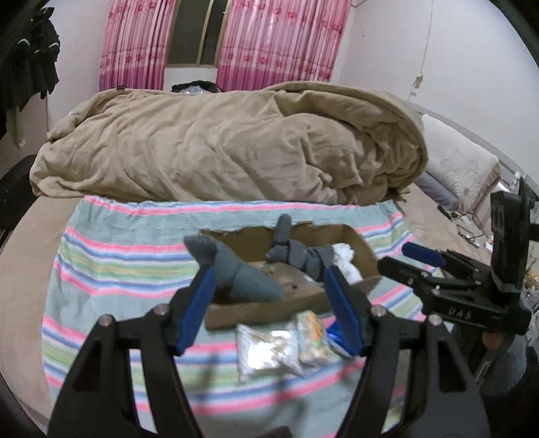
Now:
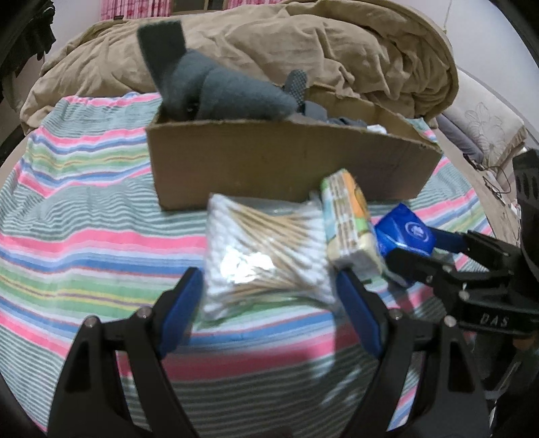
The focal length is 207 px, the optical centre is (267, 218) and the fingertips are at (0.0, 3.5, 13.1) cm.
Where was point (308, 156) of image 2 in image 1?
[290, 308]
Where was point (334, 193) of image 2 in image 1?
[303, 326]
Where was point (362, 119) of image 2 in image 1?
[331, 242]
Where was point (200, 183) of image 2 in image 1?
[231, 320]
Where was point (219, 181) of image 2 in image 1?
[242, 319]
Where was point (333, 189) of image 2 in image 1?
[303, 323]
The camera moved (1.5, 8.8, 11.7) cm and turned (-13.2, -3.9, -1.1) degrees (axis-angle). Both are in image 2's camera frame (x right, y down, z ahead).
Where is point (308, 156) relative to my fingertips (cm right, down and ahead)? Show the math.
Same point in image 1: (290, 308)
Lens distortion: too large to triangulate
Depth ≈ 12.1 cm
Right of the camera ≈ 2.5 cm
Down from the camera ≈ -3.8 cm
From the fingertips = (right, down, depth) - fingertips = (2.5, -3.8, 12.1) - (0.0, 3.5, 13.1) = (2.5, -7.3, -1.0) cm
Between the fingers? no
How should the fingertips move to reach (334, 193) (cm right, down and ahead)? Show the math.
Same point in image 1: (303, 326)
Lens distortion: too large to triangulate
Depth ≈ 12.1 cm
Right of the camera ≈ 4.1 cm
Down from the camera ≈ -1.5 cm
From the fingertips = (right, down, depth) - fingertips = (4.1, -1.5, 12.1) - (0.0, 3.5, 13.1) = (4.1, -5.0, -1.0) cm
Between the fingers? no
